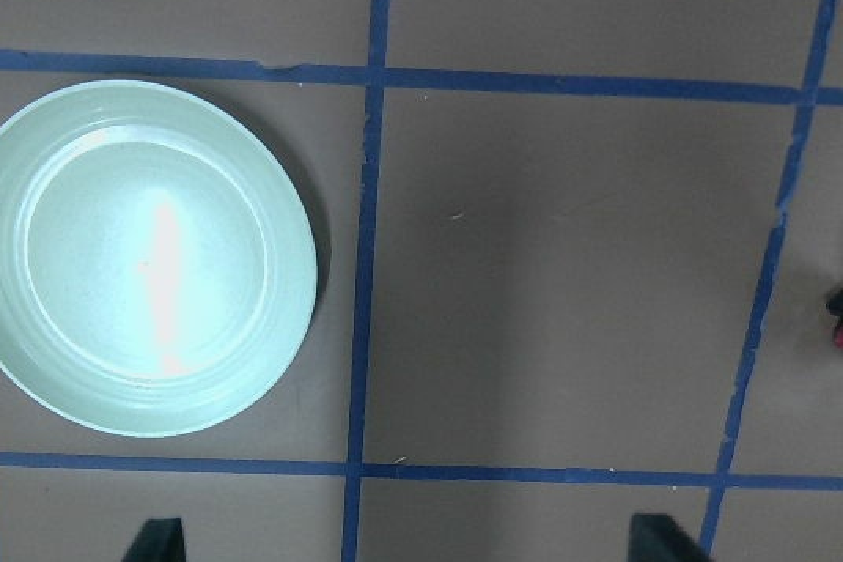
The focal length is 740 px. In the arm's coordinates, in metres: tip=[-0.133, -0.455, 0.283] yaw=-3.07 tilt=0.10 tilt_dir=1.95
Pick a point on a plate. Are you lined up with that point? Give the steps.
Plate: at (136, 251)
Where the gripper would land: (367, 273)
Error right in the image ≈ -0.133 m
Error up in the image ≈ 0.017 m
Image right, in the arm's axes = (cos(yaw), sin(yaw)) = (cos(-3.07), sin(-3.07)) = (-0.997, -0.072)
Image up, in the arm's axes = (-sin(yaw), cos(yaw)) = (0.072, -0.997)
Move = error right × image right + error up × image up = -0.133 × (-0.997, -0.072) + 0.017 × (0.072, -0.997) = (0.134, -0.007) m
New position = tip + move = (-0.133, -0.455) + (0.134, -0.007) = (0.001, -0.462) m
Length of the move = √(0.134² + (-0.007)²) = 0.134 m
Lined up (within 0.02 m)? 0.134 ≥ 0.02, so no
